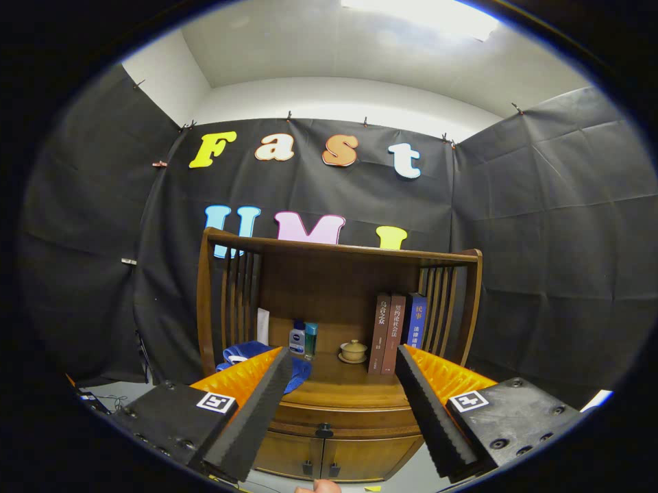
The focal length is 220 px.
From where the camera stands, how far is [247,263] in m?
0.667

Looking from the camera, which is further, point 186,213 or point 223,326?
point 186,213

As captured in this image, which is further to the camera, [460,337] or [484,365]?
[484,365]

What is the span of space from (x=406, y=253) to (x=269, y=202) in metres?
0.940

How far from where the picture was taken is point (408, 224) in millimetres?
1112

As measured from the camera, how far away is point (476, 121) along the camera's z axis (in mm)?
1656

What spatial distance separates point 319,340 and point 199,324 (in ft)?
1.453

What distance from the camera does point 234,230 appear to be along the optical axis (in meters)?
1.119

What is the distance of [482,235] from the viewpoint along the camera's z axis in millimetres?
928

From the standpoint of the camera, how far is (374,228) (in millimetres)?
1107

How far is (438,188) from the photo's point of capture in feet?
3.858

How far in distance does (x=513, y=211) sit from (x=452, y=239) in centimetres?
40.4

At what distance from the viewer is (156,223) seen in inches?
42.21

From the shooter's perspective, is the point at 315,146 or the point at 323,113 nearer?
the point at 315,146

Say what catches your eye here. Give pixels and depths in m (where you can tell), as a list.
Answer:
- drawer (348, 419): 0.325 m
- countertop (348, 388): 0.445 m
- teal container (311, 339): 0.625 m
- small dark knob (324, 430)
- small lidded cup (353, 350): 0.599 m
- wooden rack (342, 255)

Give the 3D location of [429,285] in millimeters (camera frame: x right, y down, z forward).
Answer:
(289, 127, 593)

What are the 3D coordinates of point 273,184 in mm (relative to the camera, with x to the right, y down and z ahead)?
(-314, -396, 1182)

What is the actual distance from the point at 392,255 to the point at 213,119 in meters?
1.915
